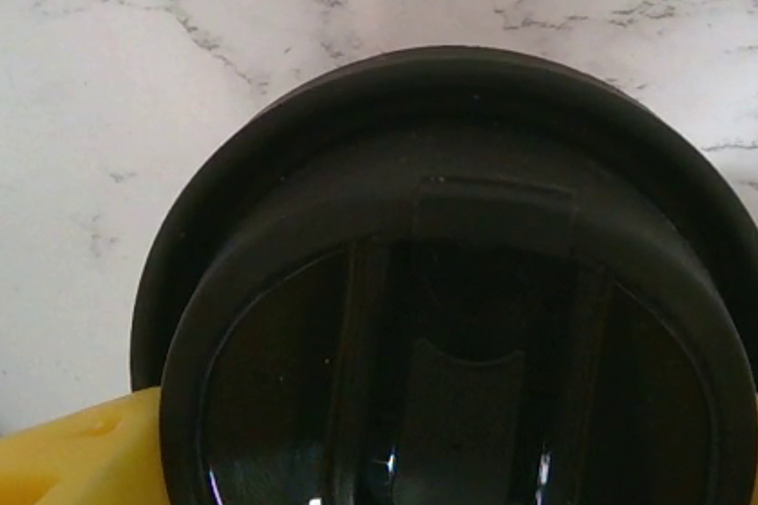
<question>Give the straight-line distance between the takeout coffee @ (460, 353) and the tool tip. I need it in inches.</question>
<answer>0.8</answer>
